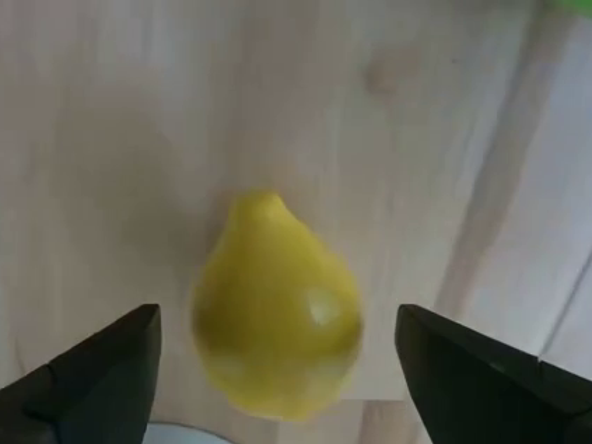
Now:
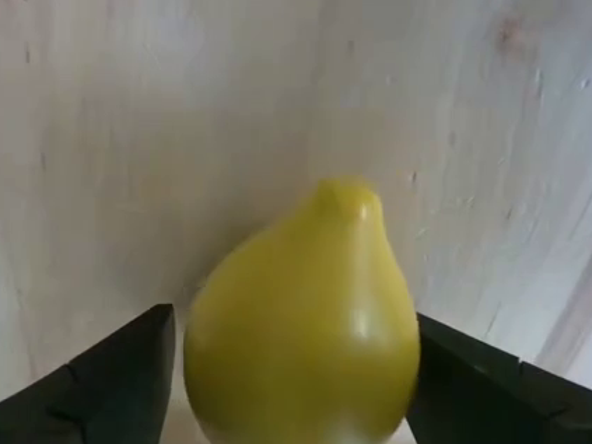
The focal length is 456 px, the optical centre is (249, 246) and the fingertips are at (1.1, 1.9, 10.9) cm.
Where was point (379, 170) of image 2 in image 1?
[289, 173]
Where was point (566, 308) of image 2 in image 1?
[447, 271]
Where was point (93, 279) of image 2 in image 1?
[73, 271]
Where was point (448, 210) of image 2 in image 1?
[344, 202]
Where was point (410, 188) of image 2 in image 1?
[314, 185]
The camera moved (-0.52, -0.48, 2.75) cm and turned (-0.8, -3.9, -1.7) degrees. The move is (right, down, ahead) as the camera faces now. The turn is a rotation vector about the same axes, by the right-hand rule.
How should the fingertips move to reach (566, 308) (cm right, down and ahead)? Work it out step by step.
Match in image 1: (447, 271)
Lens distortion: small
With the camera's turn undone = (447, 271) rotated by (0.8, 3.9, 1.7) degrees = (484, 272)
Parallax in x = 484 - 566 = -82 px
Pixels from centre = 484 - 249 = 235 px
Depth = (focal length * move right - pixels from centre * move ahead) / parallax = (456 * (-0.52) - 235 * 2.75) / (-82) = (-237.12 - 646.25) / (-82) = -883.37 / (-82) = 10.8 cm
Right of the camera = (x - centre x) * depth / focal length = (566 - 249) * 10.8 / 456 = 7.5 cm
Down from the camera = (y - centre y) * depth / focal length = (308 - 246) * 10.8 / 456 = 1.5 cm
From the fingertips = (right, down, depth) - fingertips = (7.5, 1.5, 10.8) - (1.1, 1.9, 10.9) = (6.4, -0.4, -0.1) cm
Between the fingers? no
